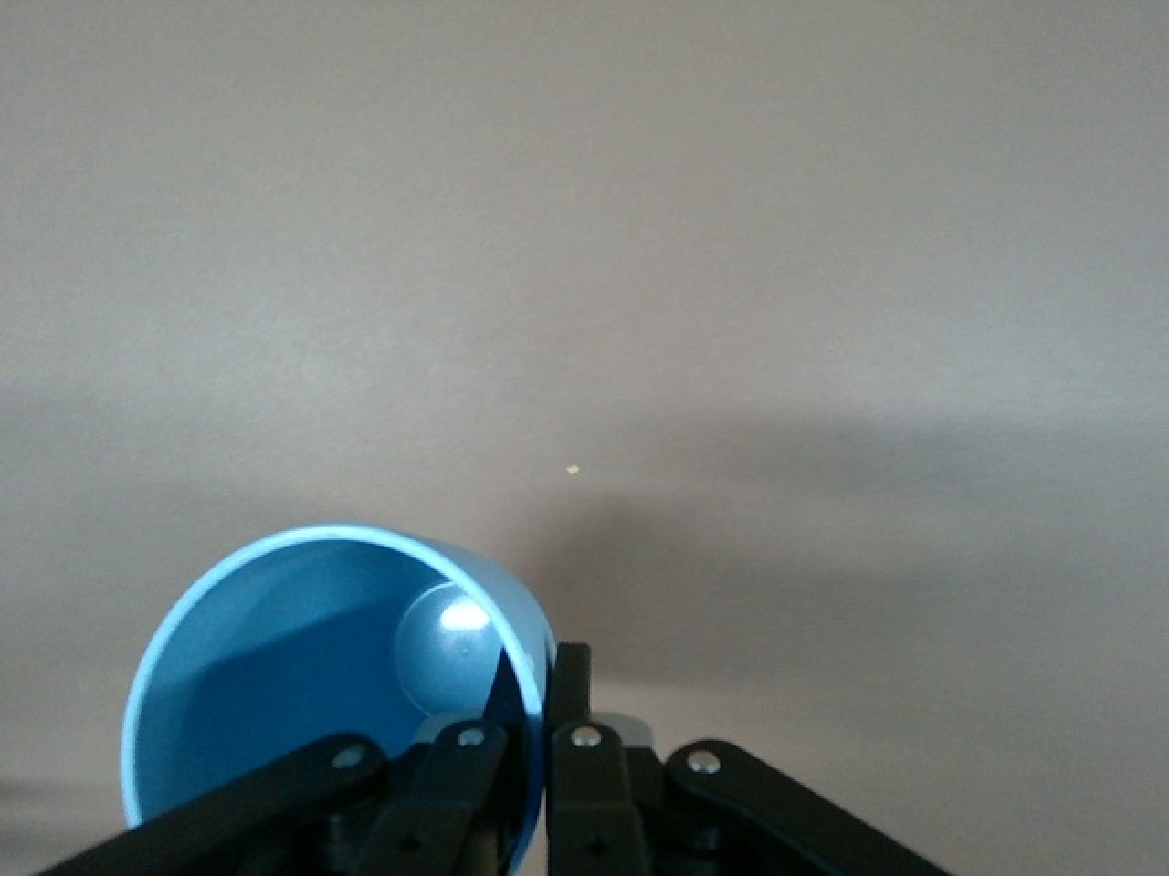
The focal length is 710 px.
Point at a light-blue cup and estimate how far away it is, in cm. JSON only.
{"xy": [338, 628], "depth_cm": 18.8}
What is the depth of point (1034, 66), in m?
0.28
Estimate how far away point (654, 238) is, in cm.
28.8
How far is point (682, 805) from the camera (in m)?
0.11
